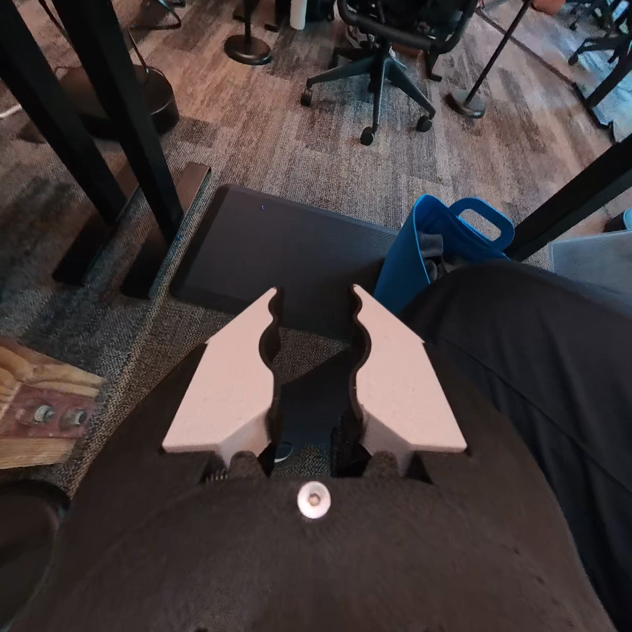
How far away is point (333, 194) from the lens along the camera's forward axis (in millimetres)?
1058

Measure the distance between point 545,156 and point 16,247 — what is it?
2372 mm

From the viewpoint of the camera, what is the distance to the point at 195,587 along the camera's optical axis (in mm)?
40

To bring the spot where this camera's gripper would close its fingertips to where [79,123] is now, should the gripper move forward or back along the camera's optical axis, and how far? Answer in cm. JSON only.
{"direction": "forward", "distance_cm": 48.3}

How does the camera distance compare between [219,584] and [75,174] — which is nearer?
[219,584]

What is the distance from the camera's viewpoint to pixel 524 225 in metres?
0.726

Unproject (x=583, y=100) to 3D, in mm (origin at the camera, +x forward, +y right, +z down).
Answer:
(1959, 1973, -1589)

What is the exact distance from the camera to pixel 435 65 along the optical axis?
174.6 centimetres

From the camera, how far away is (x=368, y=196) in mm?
1089

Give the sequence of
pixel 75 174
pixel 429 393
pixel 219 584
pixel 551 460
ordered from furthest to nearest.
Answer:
pixel 75 174 → pixel 551 460 → pixel 429 393 → pixel 219 584

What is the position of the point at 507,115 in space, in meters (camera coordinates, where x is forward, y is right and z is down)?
(1.635, 1.183, -1.240)

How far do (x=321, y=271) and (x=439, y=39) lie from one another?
113.1 cm

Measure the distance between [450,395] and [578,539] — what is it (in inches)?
6.47

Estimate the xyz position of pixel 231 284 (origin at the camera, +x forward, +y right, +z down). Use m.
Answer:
(0.796, -0.255, -0.095)

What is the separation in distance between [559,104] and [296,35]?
1.842 metres

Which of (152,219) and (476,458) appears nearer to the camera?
(476,458)

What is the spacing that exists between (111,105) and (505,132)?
1915 millimetres

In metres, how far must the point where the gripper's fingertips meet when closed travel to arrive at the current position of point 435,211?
0.728

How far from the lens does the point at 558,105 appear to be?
1.839 m

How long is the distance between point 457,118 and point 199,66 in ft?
4.525

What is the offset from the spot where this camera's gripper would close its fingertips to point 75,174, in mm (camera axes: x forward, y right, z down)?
(539, -626, -353)

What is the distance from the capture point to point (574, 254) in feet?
2.041

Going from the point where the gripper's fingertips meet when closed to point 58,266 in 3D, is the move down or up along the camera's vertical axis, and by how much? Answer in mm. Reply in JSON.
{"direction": "up", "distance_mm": 119}

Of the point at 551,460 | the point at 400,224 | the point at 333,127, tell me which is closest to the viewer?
the point at 551,460

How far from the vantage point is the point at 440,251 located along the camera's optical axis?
0.714 m

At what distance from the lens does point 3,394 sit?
0.412m

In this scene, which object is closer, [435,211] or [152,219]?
[435,211]
